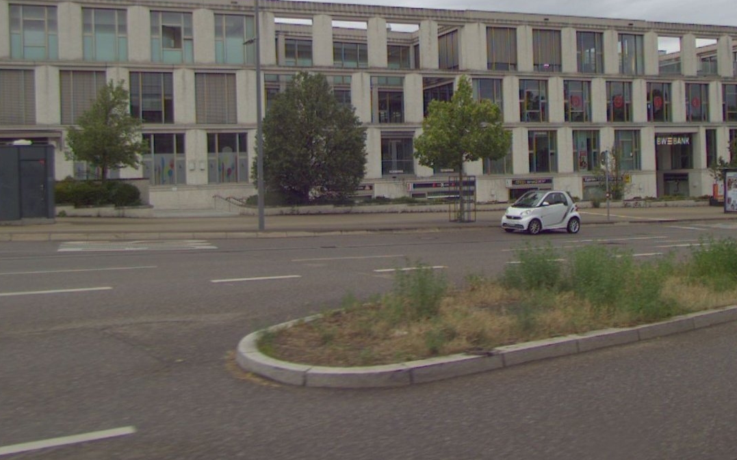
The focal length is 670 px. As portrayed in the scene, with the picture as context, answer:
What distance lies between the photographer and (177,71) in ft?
145

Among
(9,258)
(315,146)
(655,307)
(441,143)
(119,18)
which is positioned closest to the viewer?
(655,307)

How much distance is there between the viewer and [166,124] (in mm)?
44298

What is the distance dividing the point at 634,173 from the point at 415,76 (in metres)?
21.6

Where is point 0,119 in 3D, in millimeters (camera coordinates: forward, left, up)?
(40780, 22710, 6511)

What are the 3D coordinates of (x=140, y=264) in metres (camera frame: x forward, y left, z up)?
(12.79, 4.31, -0.61)

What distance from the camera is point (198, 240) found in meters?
18.4

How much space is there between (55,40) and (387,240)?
33204mm

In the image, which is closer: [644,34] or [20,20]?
[20,20]

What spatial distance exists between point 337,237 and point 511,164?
36.4 m

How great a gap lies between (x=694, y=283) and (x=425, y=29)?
44308 mm

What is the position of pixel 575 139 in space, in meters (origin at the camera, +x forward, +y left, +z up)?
(56.00, -17.18, 7.26)

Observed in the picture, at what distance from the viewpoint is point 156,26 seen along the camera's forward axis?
4384cm

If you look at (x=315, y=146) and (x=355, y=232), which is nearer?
(x=355, y=232)

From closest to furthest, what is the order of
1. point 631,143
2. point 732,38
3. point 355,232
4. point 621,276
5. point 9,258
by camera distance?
point 621,276
point 9,258
point 355,232
point 631,143
point 732,38

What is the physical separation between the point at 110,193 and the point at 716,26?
54648mm

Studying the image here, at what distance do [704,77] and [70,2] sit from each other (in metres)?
52.5

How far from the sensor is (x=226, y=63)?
4540 centimetres

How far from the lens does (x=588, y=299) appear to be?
7.34 metres

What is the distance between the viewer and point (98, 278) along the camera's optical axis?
10538 millimetres

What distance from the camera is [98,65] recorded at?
140ft

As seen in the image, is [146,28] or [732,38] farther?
[732,38]

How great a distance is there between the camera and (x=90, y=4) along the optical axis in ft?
139
